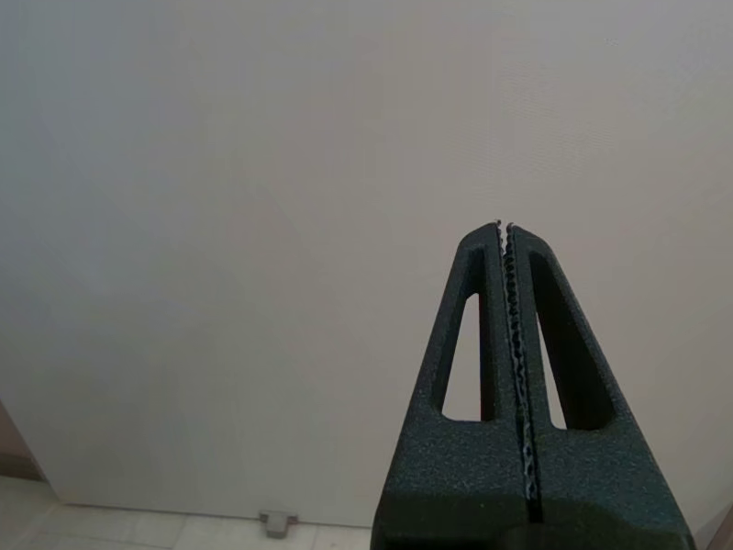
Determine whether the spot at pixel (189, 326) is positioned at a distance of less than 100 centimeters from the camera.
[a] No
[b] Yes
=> [b]
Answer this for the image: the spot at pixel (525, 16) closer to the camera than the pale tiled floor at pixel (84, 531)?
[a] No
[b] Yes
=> [b]
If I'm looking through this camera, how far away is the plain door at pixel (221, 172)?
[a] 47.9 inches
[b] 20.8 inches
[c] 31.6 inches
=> [b]
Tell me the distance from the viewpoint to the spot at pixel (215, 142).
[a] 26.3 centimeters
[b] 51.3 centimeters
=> [b]
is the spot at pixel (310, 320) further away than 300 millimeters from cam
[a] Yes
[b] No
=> [a]
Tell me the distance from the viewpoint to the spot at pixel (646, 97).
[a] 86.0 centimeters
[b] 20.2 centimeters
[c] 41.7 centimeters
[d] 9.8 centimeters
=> [c]
